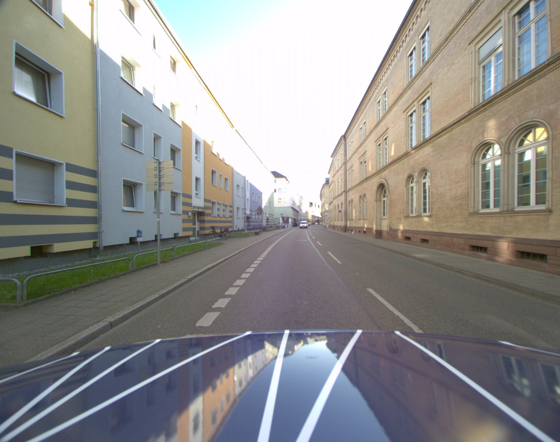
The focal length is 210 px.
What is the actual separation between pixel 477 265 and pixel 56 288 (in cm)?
1229

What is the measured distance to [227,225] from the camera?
73.1 feet

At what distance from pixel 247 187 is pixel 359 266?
2512cm

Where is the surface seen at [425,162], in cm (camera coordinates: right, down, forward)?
(809, -323, 1164)

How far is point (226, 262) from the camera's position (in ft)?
29.2

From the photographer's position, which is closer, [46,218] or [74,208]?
[46,218]

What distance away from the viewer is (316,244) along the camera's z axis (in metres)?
14.7

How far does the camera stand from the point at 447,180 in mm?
9833

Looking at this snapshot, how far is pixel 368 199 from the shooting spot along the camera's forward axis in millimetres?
21261

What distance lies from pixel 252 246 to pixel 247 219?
17.5 metres

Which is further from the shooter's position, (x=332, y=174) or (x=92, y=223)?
(x=332, y=174)

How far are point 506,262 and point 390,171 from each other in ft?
34.7

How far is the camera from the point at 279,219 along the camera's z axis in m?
66.6

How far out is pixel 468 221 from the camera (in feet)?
28.3

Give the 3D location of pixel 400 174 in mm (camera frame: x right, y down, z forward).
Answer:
(8325, -3178, 14437)

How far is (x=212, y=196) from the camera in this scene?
18.7 metres

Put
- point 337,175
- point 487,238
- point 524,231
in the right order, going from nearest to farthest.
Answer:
point 524,231 → point 487,238 → point 337,175

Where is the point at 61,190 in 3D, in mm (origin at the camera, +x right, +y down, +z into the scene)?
(-6714, -950, 6872)

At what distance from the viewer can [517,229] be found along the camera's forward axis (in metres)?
6.61

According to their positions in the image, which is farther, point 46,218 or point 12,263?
point 46,218

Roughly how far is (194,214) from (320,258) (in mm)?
11171

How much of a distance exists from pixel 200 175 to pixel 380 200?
50.1ft

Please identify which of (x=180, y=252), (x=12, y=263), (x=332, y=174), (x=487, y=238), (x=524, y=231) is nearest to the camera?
(x=12, y=263)
